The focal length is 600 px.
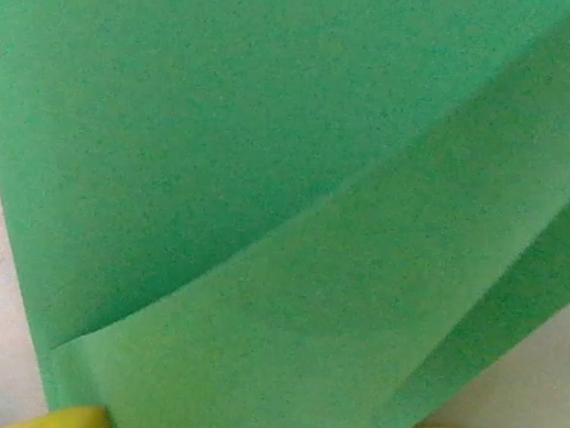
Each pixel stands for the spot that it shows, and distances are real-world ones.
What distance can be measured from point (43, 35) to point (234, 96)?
2.5 cm

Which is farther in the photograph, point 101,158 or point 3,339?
point 3,339

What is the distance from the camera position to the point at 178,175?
74 mm

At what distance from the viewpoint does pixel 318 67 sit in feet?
0.206

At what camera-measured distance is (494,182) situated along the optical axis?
6.3 cm

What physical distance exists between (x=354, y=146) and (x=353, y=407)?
3.8 centimetres

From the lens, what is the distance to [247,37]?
6.3 centimetres

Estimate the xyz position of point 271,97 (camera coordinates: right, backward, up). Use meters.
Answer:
(-0.002, -0.066, 0.013)

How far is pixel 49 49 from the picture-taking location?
0.070 m

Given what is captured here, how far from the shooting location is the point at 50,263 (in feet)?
0.292

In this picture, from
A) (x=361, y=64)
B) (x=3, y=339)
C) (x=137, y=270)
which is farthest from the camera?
(x=3, y=339)

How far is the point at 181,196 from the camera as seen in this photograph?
0.247 ft

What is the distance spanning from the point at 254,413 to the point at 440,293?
3.3 centimetres

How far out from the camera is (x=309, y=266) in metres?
0.071

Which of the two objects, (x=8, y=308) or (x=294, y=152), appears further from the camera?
(x=8, y=308)

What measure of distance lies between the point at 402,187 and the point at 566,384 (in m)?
0.034

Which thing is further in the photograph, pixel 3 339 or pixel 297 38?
pixel 3 339

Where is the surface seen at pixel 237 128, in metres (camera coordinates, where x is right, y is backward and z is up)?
(-0.005, -0.069, 0.010)

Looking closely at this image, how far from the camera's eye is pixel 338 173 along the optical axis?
6.8 centimetres

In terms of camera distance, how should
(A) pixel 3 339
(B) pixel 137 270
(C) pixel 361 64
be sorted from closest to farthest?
1. (C) pixel 361 64
2. (B) pixel 137 270
3. (A) pixel 3 339

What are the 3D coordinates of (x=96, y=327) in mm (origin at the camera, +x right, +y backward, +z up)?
(-29, -92, -18)

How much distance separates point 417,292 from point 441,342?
0.033 ft

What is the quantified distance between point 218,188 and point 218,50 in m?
0.017
